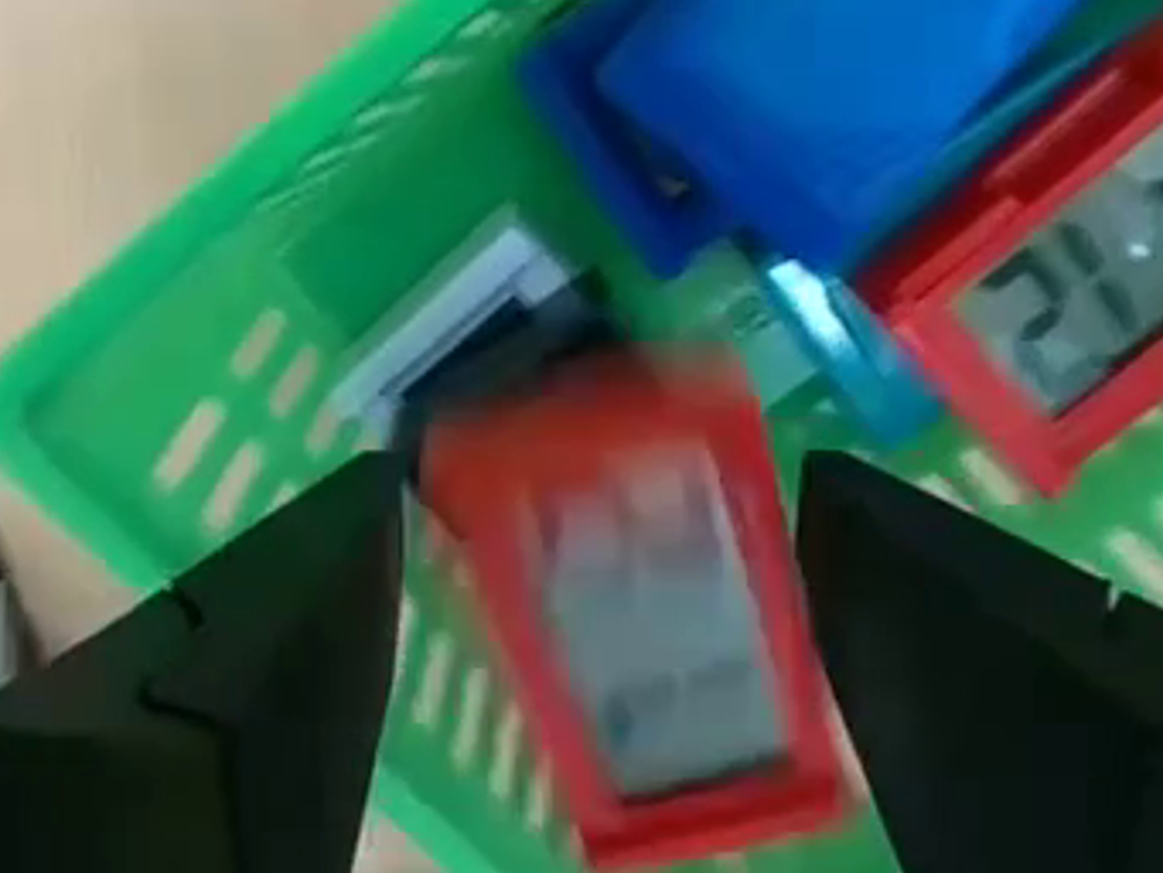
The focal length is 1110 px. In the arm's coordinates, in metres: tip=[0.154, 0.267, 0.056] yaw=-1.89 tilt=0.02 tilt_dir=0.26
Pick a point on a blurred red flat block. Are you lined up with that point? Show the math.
Blurred red flat block: at (642, 608)
Going straight down, the gripper lands at: (599, 493)
Gap right in the image ≈ 0.004 m
Gap up in the image ≈ -0.009 m
Image right, in the arm's axes = (cos(yaw), sin(yaw)) = (cos(-1.89), sin(-1.89)) = (-0.314, -0.949)
Image up, in the arm's axes = (-sin(yaw), cos(yaw)) = (0.949, -0.314)
Move = gap right × image right + gap up × image up = 0.004 × (-0.314, -0.949) + (-0.009) × (0.949, -0.314) = (-0.010, -0.001) m
Goal = tip + move = (0.154, 0.267) + (-0.010, -0.001) = (0.144, 0.266) m
Distance to move = √((-0.010)² + (-0.001)²) = 0.010 m
Lined up (within 0.02 m)? 0.010 < 0.02, so yes
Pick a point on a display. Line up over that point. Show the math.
Display: at (1154, 216)
Going straight down, the gripper lands at: (599, 493)
Gap right in the image ≈ 0.066 m
Gap up in the image ≈ 0.021 m
Image right, in the arm's axes = (cos(yaw), sin(yaw)) = (cos(-1.89), sin(-1.89)) = (-0.314, -0.949)
Image up, in the arm's axes = (-sin(yaw), cos(yaw)) = (0.949, -0.314)
Move = gap right × image right + gap up × image up = 0.066 × (-0.314, -0.949) + 0.021 × (0.949, -0.314) = (-0.001, -0.069) m
Goal = tip + move = (0.154, 0.267) + (-0.001, -0.069) = (0.153, 0.198) m
Distance to move = √((-0.001)² + (-0.069)²) = 0.069 m
Lined up before the move (within 0.02 m)? 0.069 ≥ 0.02, so no
